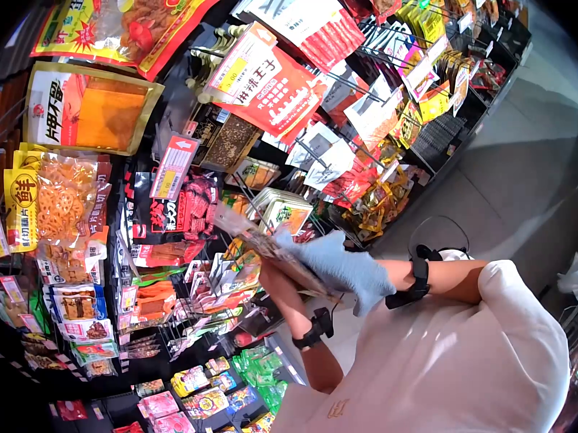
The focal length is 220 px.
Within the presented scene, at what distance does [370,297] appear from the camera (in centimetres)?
30.0

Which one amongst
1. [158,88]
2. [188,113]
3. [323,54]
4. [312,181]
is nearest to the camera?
[158,88]

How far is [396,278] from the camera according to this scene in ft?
0.924

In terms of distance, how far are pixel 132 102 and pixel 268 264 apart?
39.4cm

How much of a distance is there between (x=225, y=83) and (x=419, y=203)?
4.064 feet

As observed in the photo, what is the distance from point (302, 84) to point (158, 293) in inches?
33.00

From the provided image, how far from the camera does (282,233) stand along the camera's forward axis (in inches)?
15.56

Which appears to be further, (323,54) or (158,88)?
(323,54)

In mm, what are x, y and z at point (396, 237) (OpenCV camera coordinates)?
(633, 116, 1199)

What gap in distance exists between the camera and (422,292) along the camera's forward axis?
284 millimetres

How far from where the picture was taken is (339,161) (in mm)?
613

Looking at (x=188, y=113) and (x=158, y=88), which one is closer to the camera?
(x=158, y=88)

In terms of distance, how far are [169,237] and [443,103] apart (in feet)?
3.673

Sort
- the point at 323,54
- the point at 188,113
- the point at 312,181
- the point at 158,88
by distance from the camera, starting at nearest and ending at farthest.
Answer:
the point at 158,88 < the point at 323,54 < the point at 188,113 < the point at 312,181

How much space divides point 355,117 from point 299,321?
1.652ft

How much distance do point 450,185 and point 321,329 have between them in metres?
1.166

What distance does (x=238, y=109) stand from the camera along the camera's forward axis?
0.395m

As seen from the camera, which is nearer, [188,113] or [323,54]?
[323,54]

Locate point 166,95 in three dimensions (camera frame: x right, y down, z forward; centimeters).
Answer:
(-29.8, -30.4, 42.8)

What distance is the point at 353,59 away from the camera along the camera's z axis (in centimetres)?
63.8

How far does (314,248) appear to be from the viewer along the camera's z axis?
0.301m

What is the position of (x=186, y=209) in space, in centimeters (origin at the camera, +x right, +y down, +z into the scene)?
(-24.0, -2.0, 48.5)

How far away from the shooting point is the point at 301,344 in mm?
390
